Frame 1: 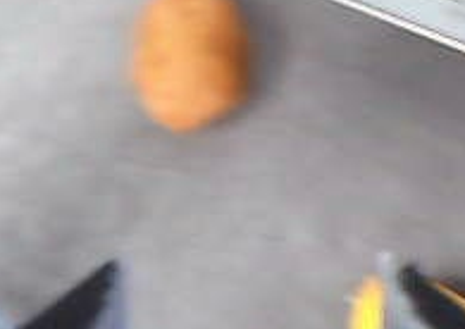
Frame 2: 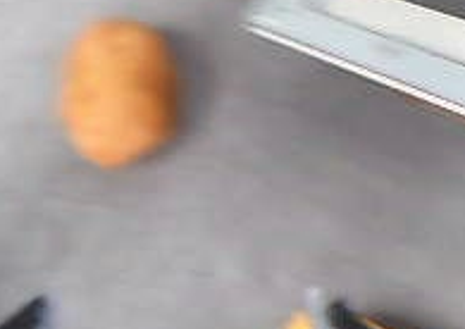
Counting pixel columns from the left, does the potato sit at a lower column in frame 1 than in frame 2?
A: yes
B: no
B
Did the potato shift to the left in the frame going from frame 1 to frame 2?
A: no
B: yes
B
